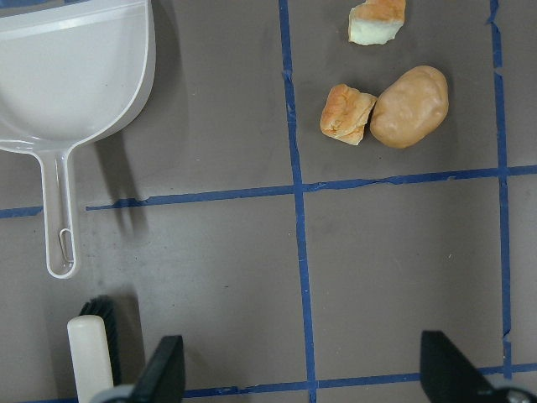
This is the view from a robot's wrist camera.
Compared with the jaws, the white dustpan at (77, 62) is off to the left.
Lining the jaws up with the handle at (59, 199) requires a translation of 0.221 m to the left and 0.035 m up.
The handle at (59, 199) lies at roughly 0.385 m from the camera.
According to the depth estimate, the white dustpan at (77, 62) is 0.442 m from the camera.
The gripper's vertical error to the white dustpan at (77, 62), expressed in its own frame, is 0.183 m up.
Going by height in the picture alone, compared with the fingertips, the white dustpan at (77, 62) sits higher.
